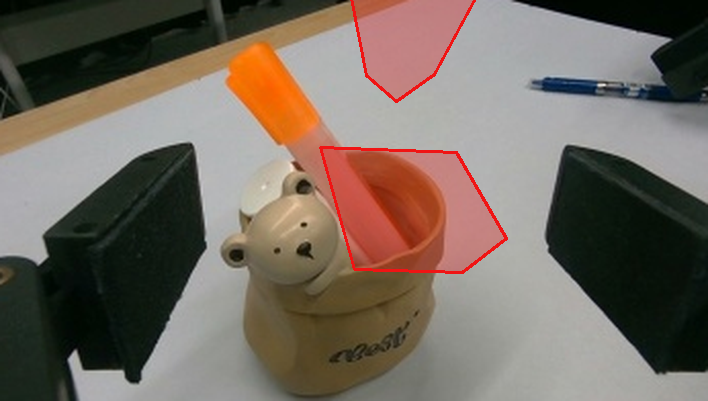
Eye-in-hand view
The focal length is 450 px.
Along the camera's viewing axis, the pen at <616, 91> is 380 millimetres out.
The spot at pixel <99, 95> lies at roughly 424 millimetres from the camera.
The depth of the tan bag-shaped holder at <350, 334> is 163 millimetres.
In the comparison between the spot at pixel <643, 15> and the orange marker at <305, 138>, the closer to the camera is the orange marker at <305, 138>.
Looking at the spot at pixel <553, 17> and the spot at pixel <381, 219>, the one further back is the spot at pixel <553, 17>.
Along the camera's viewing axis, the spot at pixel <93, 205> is 74 millimetres out.
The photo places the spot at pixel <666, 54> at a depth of 360 millimetres.
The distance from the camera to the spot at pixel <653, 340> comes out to 79 millimetres.
